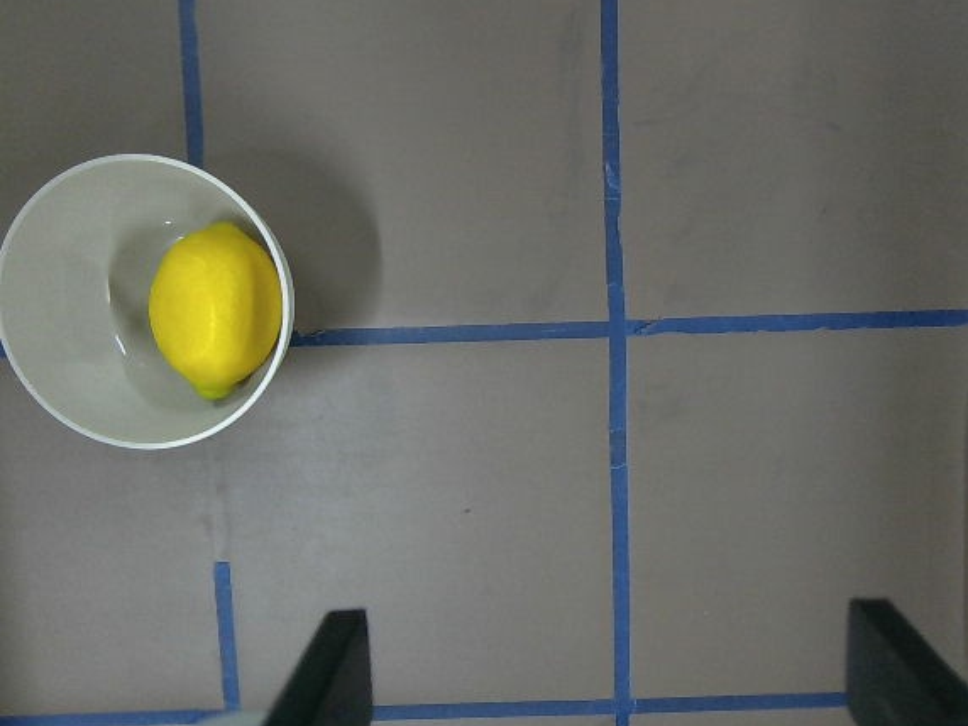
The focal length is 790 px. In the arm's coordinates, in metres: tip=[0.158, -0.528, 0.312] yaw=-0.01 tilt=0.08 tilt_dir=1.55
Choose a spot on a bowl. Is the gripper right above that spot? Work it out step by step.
Bowl: at (85, 246)
Where the gripper would land: (566, 415)
Gap right in the picture: about -0.265 m
Gap up in the picture: about 0.105 m
Picture right, in the arm's axes = (cos(yaw), sin(yaw)) = (cos(-0.01), sin(-0.01)) = (1.000, -0.010)
Picture up, in the arm's axes = (-sin(yaw), cos(yaw)) = (0.010, 1.000)
Move = gap right * picture right + gap up * picture up = -0.265 * (1.000, -0.010) + 0.105 * (0.010, 1.000) = (-0.264, 0.108) m
New position = tip + move = (0.158, -0.528) + (-0.264, 0.108) = (-0.106, -0.420) m
Length of the move = sqrt((-0.264)^2 + 0.108^2) = 0.285 m
Lined up (within 0.02 m)? 0.285 >= 0.02, so no
